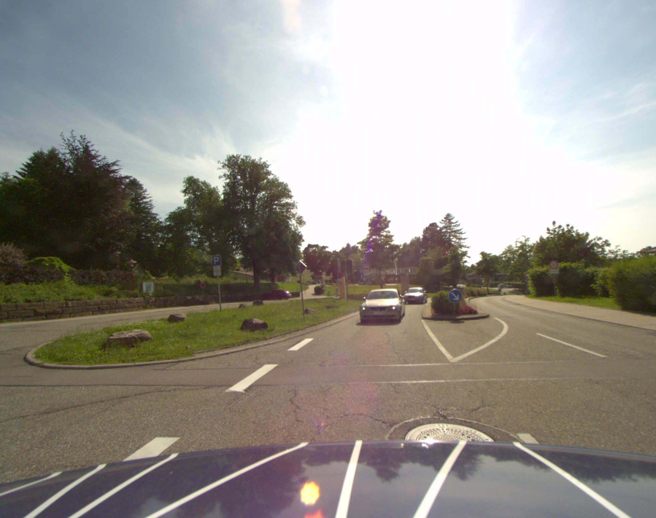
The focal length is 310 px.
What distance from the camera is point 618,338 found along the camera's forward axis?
760 cm

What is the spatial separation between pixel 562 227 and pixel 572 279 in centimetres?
1431

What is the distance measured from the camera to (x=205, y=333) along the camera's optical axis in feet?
33.2

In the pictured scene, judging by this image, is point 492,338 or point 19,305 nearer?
point 492,338

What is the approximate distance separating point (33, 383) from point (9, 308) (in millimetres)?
12374

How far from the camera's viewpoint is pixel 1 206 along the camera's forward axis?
55556mm

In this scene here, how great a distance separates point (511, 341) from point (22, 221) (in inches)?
2518

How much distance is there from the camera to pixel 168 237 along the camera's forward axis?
6710cm

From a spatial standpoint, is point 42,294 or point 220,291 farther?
point 220,291

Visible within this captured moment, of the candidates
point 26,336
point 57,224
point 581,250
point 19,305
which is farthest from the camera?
point 57,224

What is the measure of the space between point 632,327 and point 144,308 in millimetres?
28400

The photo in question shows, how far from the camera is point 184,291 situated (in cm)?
3056

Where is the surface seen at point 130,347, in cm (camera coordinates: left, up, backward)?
(473, -218, -786)

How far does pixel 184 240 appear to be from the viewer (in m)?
65.9

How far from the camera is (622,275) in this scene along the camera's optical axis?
39.5ft

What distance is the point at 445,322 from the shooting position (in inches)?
476

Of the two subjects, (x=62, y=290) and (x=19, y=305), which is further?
(x=62, y=290)

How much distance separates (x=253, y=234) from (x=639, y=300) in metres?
38.6

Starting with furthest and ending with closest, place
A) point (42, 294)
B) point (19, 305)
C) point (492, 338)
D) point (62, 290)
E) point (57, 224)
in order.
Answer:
point (57, 224), point (62, 290), point (42, 294), point (19, 305), point (492, 338)

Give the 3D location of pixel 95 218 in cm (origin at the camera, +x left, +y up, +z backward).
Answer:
(3758, 642, -5569)

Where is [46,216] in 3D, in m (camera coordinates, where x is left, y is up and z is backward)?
(42.11, 6.18, -52.18)

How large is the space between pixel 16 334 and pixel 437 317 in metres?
16.0

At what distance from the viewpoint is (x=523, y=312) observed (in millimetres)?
14982
